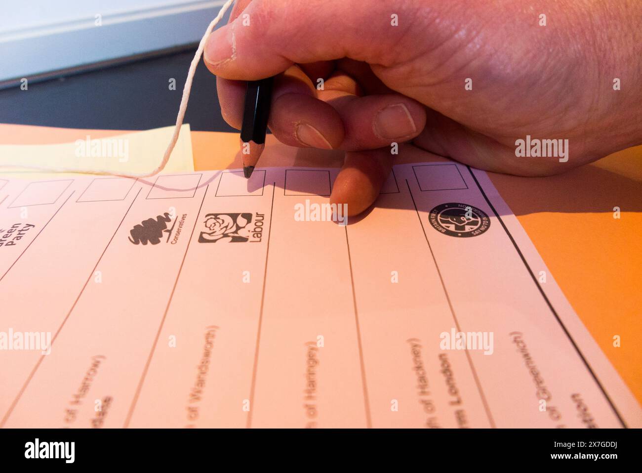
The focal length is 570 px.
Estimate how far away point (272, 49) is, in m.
0.171
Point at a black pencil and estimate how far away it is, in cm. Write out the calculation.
Pixel: (255, 122)
Edge pixels: (246, 177), (261, 79)
Apparent span = √((261 - 246)² + (177 - 79)²) = 99 px
Actual span ≈ 3.3 cm
Distance from the camera = focal length · actual span / apparent span = 570 · 3.3 / 99 = 19.0 cm
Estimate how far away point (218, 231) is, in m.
0.170
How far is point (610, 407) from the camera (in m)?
0.123
